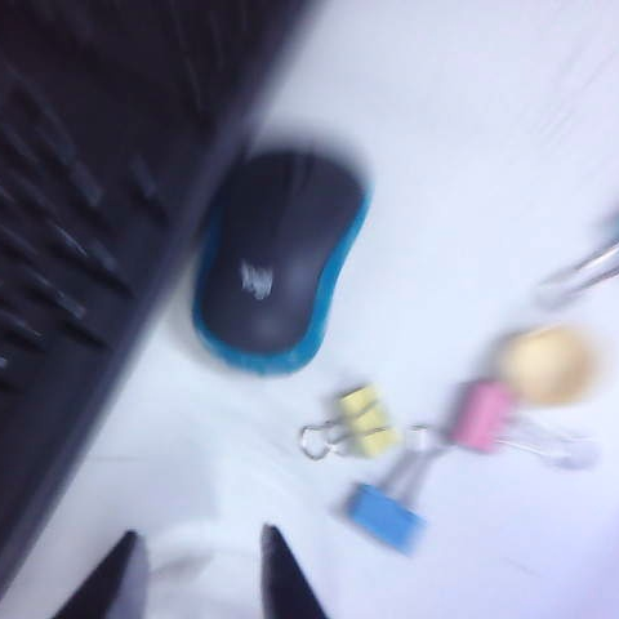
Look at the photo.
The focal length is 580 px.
- Across the image, toward the keyboard at column 68, row 132, which way does the blue-and-black mouse need to go? Left or right?
- left
- Is the blue-and-black mouse narrow enough for the fingers, given they open to 70 millimetres? Yes or no?
- yes
